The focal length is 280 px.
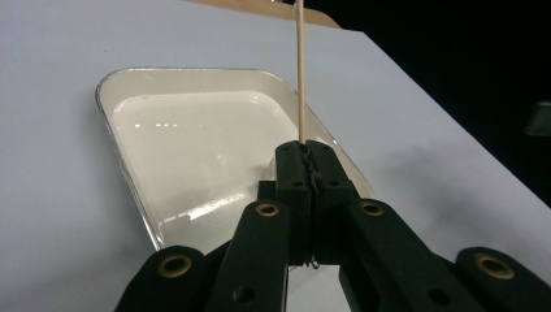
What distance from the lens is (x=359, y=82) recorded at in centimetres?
36.6

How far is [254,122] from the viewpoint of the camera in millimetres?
221

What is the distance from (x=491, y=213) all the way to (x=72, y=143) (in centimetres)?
38.1

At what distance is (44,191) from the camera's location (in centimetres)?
12.9

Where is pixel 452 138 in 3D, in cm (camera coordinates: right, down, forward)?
(24.7, -2.5, 39.0)

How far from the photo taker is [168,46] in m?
0.239

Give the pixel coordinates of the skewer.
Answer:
(300,72)

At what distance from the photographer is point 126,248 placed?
129 mm

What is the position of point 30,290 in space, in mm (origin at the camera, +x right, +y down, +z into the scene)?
(-93, 51, 106)

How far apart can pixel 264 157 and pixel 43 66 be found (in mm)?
148

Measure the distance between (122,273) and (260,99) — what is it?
166 mm

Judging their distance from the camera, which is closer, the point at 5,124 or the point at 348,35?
the point at 5,124

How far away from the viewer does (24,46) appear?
0.175 m

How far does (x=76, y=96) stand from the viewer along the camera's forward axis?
0.168 metres

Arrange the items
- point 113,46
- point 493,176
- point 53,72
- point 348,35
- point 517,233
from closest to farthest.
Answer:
point 53,72, point 113,46, point 517,233, point 493,176, point 348,35

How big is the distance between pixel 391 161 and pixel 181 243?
0.217m

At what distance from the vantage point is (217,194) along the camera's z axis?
16.6 cm

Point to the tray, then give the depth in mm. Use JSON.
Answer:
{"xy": [185, 159], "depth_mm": 172}
